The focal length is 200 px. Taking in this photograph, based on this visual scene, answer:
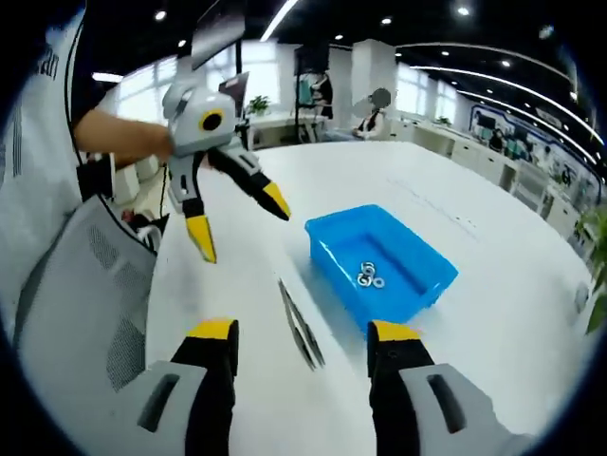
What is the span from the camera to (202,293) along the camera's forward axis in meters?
0.23

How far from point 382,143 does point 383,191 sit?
0.63 meters

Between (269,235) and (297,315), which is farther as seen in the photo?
(269,235)

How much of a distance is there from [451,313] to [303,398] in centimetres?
19.8

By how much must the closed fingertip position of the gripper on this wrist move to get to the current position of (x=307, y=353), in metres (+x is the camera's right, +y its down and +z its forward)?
(-0.001, 0.057, 0.046)

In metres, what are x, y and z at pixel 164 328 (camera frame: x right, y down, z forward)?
(-0.172, 0.117, 0.180)

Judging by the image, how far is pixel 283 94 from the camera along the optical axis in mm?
3567

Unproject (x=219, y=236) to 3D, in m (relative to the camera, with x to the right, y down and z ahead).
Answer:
(-0.148, 0.006, 0.325)

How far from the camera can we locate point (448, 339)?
0.527ft

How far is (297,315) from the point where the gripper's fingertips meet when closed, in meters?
0.09

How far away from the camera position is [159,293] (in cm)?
22.2

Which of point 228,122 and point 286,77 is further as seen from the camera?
point 286,77

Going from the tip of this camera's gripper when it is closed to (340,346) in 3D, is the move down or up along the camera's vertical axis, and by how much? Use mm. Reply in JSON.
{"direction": "down", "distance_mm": 52}

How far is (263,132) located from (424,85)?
485.3 centimetres

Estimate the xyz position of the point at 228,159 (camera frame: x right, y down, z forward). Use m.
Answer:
(-0.092, -0.088, 0.216)

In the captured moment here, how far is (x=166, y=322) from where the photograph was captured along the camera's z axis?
18.7 centimetres

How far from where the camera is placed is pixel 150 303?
20.5cm

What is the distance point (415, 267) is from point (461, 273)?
0.316 feet

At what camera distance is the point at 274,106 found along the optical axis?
3714mm

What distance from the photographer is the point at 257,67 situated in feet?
10.12

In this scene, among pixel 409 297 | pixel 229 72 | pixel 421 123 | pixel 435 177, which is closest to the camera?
pixel 409 297

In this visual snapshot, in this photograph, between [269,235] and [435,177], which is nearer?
[269,235]

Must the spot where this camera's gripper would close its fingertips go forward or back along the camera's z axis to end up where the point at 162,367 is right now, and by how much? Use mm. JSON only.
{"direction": "back", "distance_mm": 76}

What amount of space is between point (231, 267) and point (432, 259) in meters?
0.26

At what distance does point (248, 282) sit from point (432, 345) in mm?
237

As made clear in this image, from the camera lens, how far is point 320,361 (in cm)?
16.4

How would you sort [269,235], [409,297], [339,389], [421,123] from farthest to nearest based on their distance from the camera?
[421,123] > [269,235] > [409,297] > [339,389]
